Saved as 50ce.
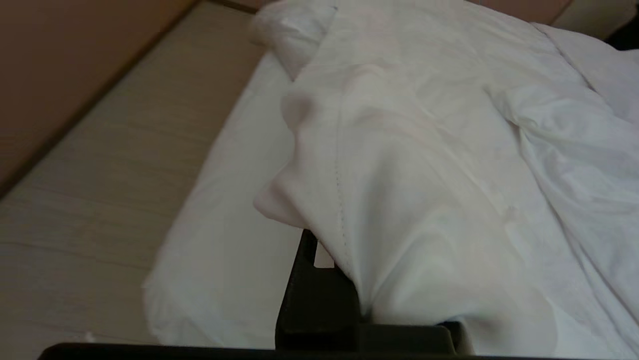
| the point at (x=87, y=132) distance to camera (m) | 1.239 |
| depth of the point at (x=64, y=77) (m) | 1.150 |
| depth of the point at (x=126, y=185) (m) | 1.136 |
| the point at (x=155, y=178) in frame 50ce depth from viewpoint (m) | 1.183 |
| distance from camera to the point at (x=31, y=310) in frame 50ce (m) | 0.839 |
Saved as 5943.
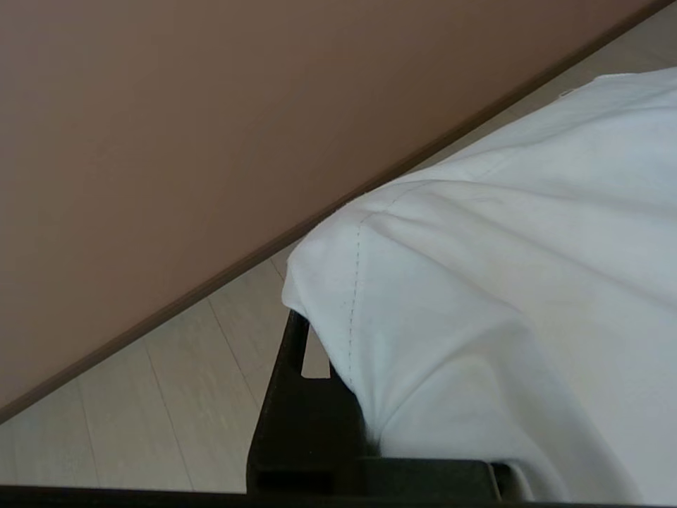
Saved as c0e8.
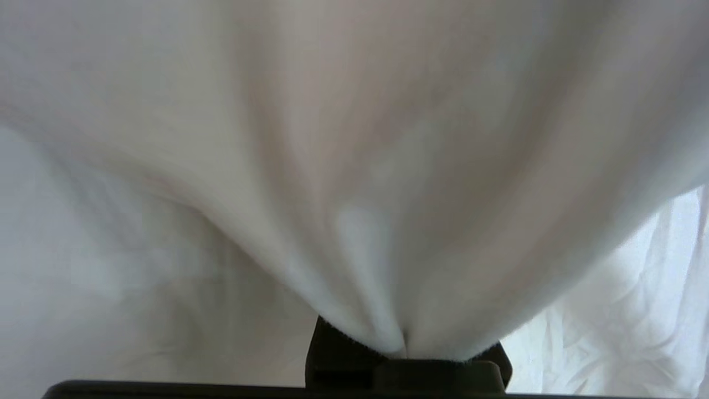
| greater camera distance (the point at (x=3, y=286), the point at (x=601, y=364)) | point at (x=601, y=364) |
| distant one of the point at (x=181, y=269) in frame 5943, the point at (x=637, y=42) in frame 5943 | point at (x=637, y=42) in frame 5943 |
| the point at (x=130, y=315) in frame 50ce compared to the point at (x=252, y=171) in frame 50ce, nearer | point at (x=252, y=171) in frame 50ce |
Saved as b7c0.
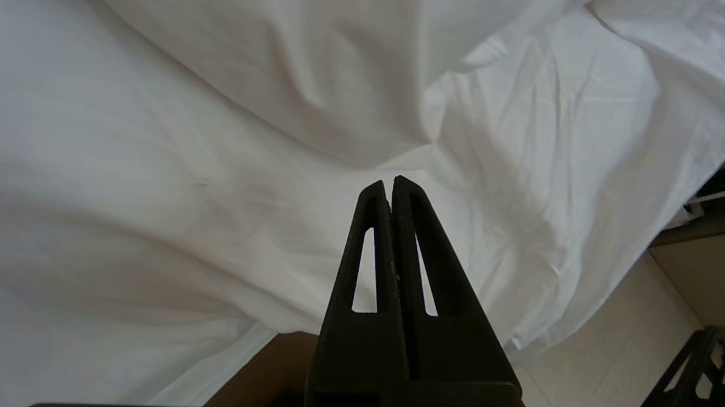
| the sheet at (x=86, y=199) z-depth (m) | 0.133 |
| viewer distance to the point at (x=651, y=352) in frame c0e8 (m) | 0.164 |
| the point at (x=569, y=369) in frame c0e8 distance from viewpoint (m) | 0.177 |
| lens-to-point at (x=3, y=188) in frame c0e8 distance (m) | 0.107 |
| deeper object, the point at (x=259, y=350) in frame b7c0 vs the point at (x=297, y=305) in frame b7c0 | point at (x=259, y=350) in frame b7c0 |
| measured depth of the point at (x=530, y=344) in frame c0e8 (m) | 0.174 |
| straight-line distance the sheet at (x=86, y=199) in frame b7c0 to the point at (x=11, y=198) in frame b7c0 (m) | 0.021 |
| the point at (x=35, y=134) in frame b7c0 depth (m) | 0.129 |
